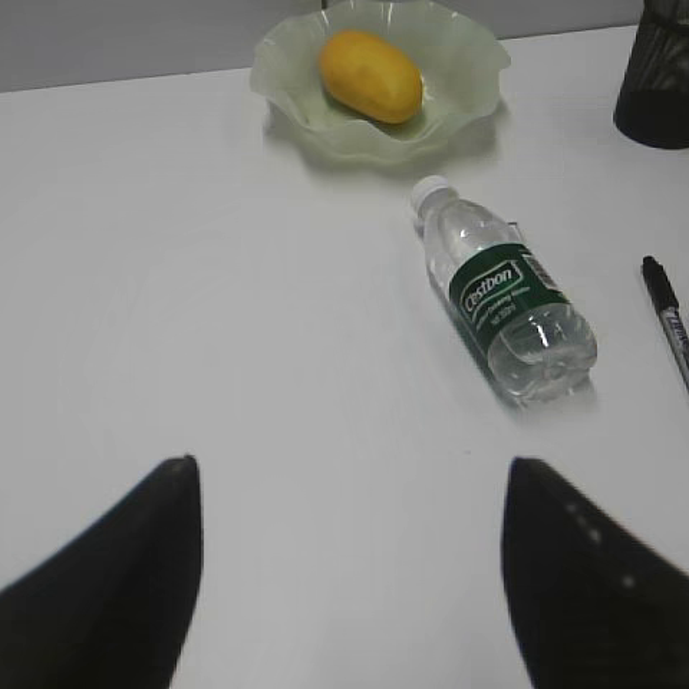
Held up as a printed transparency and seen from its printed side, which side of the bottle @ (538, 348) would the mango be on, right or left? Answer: Left.
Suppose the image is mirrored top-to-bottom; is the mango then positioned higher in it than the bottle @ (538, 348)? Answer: No.
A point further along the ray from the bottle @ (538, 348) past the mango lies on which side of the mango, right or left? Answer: Left.
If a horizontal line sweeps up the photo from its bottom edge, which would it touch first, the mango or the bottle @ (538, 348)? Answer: The bottle.
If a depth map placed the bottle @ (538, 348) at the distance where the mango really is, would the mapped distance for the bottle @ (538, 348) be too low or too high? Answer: Too high.
